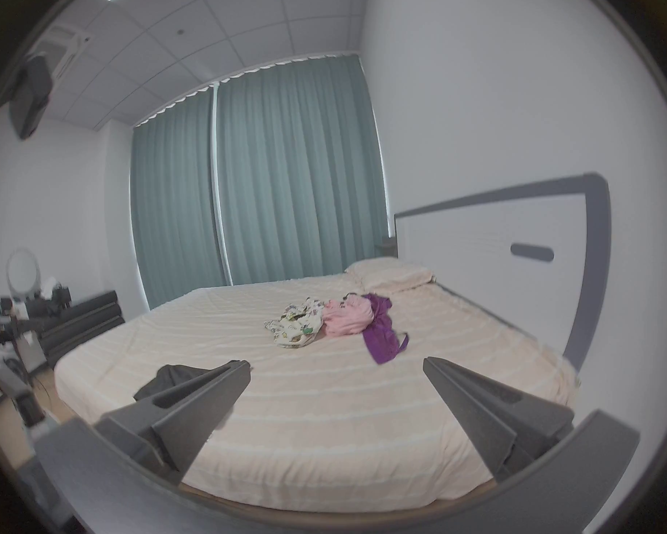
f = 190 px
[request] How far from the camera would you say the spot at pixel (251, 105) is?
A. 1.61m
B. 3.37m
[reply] A.
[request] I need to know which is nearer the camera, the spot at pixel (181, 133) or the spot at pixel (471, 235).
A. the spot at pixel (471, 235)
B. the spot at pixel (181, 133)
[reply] A.
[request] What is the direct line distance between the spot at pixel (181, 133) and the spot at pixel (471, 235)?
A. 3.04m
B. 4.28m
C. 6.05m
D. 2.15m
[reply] A.
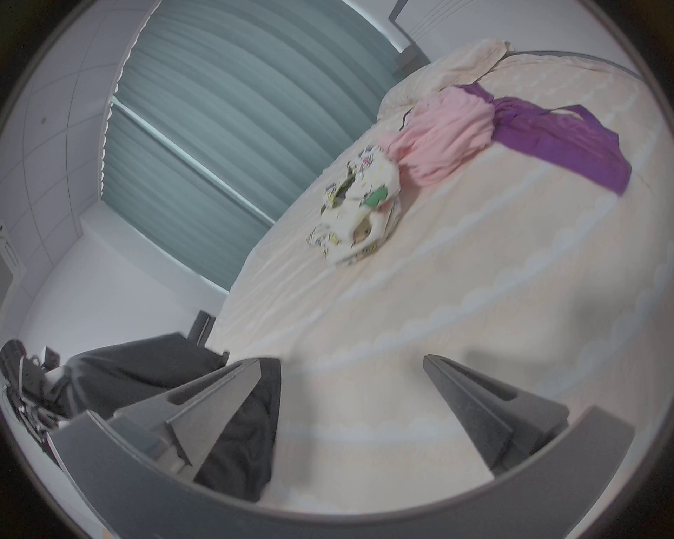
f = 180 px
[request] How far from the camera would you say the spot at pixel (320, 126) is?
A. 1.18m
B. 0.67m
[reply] A.
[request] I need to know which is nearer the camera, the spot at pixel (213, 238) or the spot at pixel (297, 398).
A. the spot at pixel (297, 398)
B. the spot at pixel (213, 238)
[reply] A.
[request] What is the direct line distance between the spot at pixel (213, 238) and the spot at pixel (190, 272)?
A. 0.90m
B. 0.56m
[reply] A.
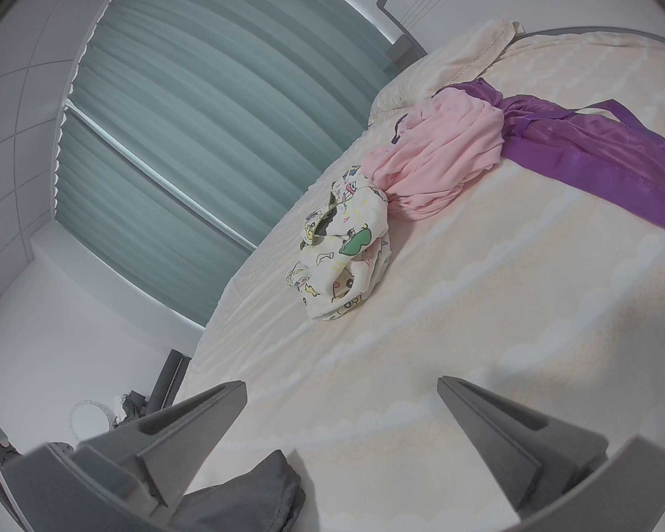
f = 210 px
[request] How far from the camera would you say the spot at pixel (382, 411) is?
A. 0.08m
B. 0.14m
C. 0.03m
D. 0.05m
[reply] B.
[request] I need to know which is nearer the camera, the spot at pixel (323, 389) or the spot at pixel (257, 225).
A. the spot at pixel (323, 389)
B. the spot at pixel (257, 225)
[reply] A.
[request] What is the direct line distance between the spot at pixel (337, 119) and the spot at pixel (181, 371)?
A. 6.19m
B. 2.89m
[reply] B.
